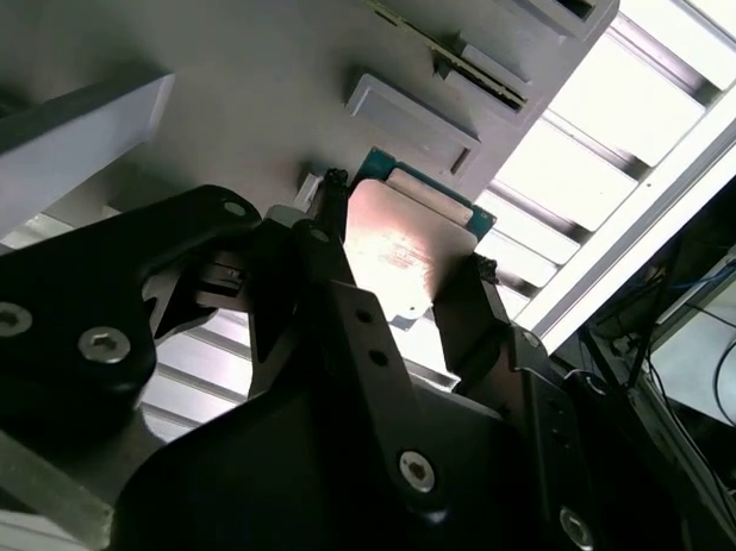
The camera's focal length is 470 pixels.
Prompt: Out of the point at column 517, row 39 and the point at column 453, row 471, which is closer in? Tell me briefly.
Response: Looks like the point at column 453, row 471.

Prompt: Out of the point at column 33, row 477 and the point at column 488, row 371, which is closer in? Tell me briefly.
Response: Looks like the point at column 33, row 477.

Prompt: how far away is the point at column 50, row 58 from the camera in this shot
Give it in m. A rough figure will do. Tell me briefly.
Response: It's about 0.19 m away.

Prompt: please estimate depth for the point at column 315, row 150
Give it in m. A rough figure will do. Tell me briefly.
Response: 0.21 m from the camera.

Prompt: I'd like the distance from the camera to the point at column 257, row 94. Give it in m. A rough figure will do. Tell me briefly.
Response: The point at column 257, row 94 sits about 0.20 m away.

